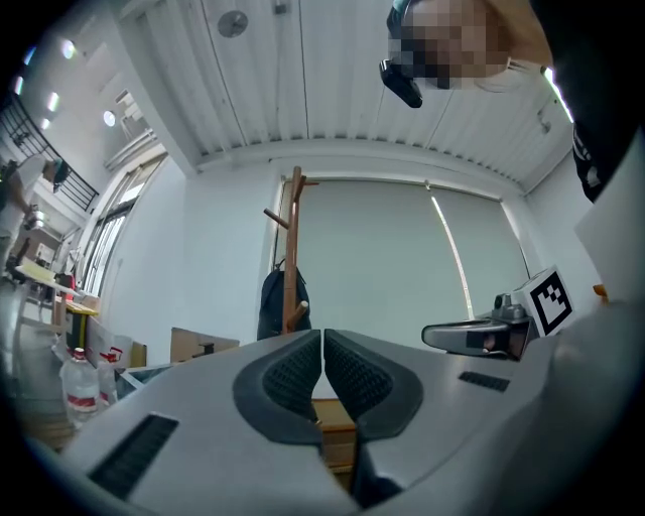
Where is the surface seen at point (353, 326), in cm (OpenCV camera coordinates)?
(22.7, 51.9, 107.8)

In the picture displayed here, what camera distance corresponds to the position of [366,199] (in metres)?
1.533

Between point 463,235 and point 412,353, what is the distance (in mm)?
2069

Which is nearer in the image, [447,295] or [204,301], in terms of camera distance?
[204,301]

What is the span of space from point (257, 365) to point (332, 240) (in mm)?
1307

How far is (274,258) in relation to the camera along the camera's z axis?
1.269 metres

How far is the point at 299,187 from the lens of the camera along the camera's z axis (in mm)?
476

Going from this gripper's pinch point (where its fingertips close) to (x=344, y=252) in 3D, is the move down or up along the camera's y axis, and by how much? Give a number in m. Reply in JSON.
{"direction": "up", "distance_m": 0.095}

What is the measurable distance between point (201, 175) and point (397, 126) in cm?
238.8

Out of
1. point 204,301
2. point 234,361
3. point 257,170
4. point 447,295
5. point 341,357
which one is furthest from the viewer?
point 257,170

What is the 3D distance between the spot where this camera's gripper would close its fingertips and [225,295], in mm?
1090

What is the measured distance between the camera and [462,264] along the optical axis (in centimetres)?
125.3

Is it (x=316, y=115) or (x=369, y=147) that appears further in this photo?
(x=369, y=147)

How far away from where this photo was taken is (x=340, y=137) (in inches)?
59.00

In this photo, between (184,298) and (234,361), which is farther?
(184,298)

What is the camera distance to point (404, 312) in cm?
110.9

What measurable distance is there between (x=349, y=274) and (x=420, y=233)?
882 millimetres

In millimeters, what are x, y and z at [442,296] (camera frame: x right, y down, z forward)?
(1082, 358, 1146)

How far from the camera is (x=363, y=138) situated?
1499 millimetres

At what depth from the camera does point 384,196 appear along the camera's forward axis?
1555mm

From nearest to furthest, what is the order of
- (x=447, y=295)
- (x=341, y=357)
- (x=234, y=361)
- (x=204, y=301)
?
(x=234, y=361) → (x=341, y=357) → (x=204, y=301) → (x=447, y=295)

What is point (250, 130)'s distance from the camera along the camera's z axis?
4.316 feet

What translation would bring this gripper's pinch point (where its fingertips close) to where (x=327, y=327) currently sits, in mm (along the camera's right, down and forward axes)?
(22, 469, 967)

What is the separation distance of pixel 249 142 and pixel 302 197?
978 millimetres

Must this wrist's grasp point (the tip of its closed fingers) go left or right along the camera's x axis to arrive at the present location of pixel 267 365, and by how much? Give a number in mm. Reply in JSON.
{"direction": "left", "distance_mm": 34}

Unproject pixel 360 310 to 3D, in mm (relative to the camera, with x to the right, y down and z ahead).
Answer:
(287, 415, 1122)

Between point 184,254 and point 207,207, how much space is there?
510 millimetres
